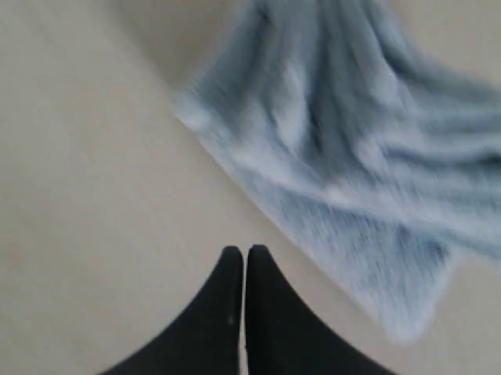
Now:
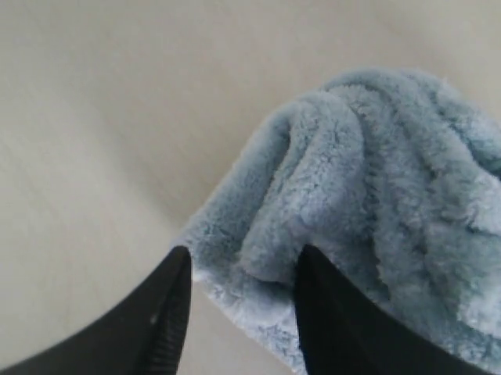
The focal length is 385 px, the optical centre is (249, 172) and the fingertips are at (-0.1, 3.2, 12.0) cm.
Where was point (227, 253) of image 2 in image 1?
[222, 103]
